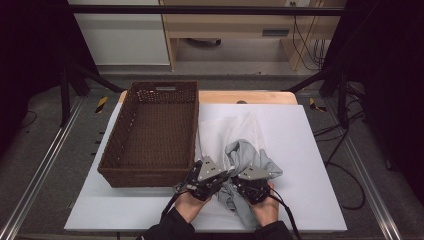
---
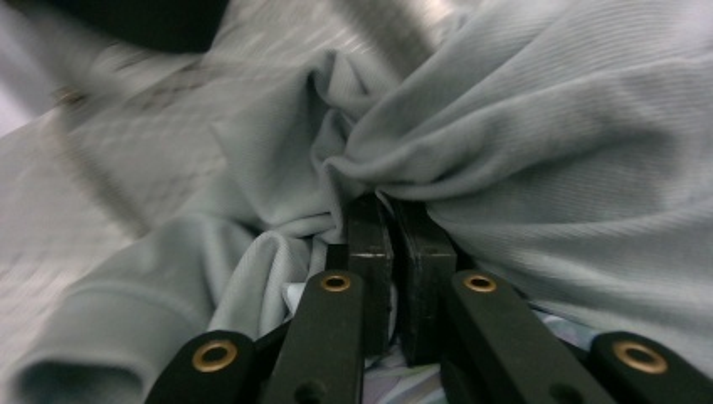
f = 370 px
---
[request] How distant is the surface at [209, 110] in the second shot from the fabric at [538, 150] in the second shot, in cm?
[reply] 14.9
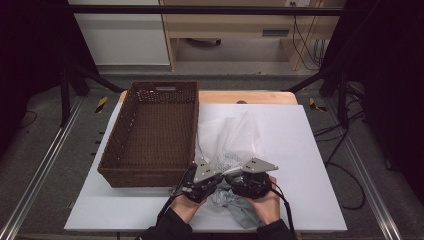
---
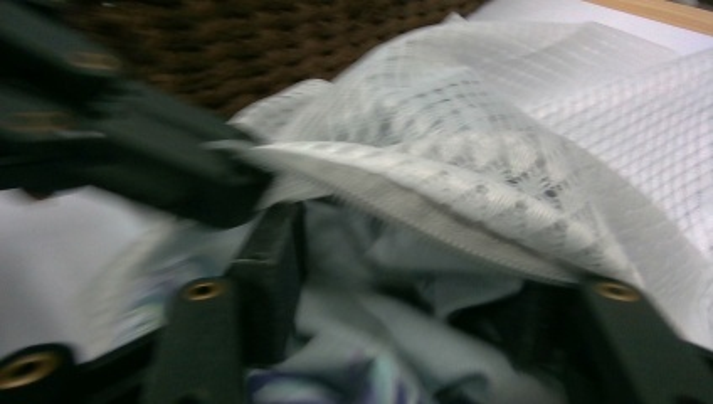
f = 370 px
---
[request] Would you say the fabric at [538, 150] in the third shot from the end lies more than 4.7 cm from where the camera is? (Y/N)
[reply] Y.
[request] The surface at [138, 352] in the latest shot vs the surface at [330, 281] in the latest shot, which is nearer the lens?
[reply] surface at [138, 352] in the latest shot
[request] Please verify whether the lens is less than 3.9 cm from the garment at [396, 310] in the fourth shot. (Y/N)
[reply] N.
